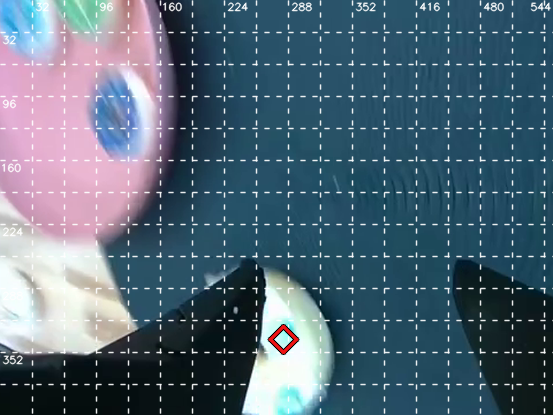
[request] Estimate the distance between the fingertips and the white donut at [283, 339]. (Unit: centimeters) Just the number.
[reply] 9.9
